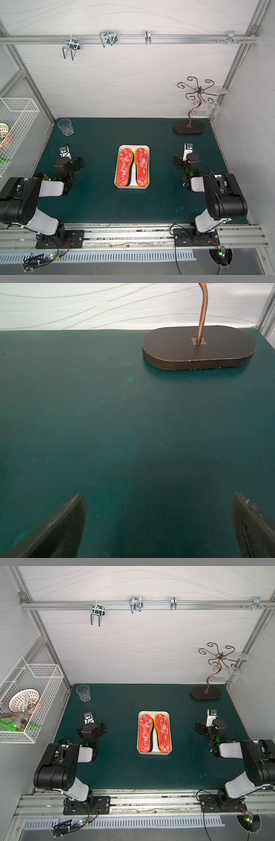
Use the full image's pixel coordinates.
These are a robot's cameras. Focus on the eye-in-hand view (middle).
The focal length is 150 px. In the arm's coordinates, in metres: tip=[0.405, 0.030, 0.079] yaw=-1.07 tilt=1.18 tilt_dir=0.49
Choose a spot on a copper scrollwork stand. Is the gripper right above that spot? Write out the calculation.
Copper scrollwork stand: pixel (198, 347)
Where the gripper would land: (152, 525)
Error right in the picture ≈ 0.087 m
Error up in the picture ≈ 0.270 m
Picture right, in the arm's axes = (cos(yaw), sin(yaw)) = (cos(-1.07), sin(-1.07)) = (0.480, -0.877)
Picture up, in the arm's axes = (-sin(yaw), cos(yaw)) = (0.877, 0.480)
Move = error right · picture right + error up · picture up = 0.087 · (0.480, -0.877) + 0.270 · (0.877, 0.480) = (0.279, 0.053) m
Goal = tip + move = (0.405, 0.030) + (0.279, 0.053) = (0.684, 0.083) m
Length of the move = √(0.279² + 0.053²) = 0.284 m
Lined up (within 0.02 m)? 0.284 ≥ 0.02, so no
